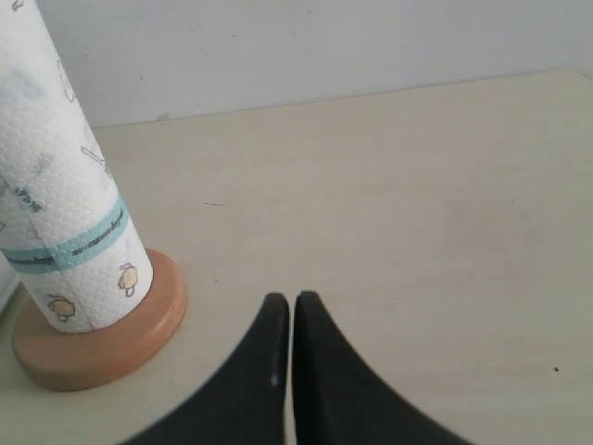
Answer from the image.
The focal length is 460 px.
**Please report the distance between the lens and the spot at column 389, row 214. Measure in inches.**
17.1 inches.

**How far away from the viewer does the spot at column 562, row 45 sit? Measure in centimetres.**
63.5 centimetres.

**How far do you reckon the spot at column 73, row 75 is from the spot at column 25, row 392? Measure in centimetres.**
48.3 centimetres.

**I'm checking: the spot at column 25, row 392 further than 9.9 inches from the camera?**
Yes.

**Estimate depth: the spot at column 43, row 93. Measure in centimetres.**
25.6 centimetres.

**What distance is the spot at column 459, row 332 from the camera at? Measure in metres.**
0.315 metres.

